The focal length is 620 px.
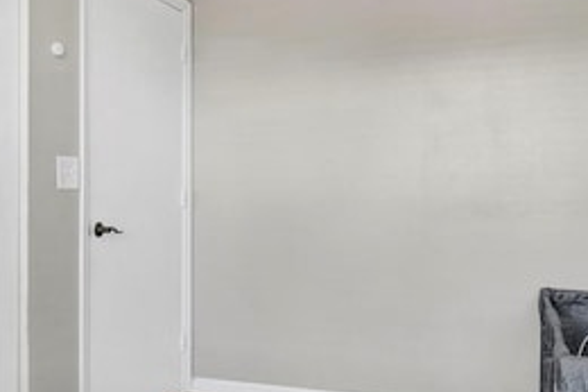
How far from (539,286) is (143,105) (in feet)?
6.97

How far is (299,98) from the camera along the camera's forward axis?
3.40m

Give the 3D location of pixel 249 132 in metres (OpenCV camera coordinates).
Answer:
(-0.26, -0.36, 3.48)

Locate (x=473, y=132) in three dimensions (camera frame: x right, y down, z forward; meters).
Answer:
(0.87, -0.31, 3.13)

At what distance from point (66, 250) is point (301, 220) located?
1299 mm

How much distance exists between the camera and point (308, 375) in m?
3.38

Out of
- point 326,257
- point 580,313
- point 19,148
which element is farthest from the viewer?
point 326,257

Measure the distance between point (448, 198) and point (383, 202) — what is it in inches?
12.8

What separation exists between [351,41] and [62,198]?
67.0 inches

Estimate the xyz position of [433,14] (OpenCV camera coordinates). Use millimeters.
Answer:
(689, -915, 3190)

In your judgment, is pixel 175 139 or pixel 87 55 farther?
pixel 175 139

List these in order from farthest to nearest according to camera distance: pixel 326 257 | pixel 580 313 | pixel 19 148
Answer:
pixel 326 257
pixel 580 313
pixel 19 148

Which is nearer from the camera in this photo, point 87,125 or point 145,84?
point 87,125

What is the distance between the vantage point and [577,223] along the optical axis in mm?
2992

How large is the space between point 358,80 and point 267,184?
0.74 m

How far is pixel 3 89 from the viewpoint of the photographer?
2211mm

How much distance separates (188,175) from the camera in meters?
3.56

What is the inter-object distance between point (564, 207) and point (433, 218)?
0.60m

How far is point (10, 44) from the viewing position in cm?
225

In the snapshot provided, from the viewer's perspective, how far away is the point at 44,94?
2.41m

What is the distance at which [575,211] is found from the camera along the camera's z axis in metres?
3.00

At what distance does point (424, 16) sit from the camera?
3.20m

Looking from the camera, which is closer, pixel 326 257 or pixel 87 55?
pixel 87 55
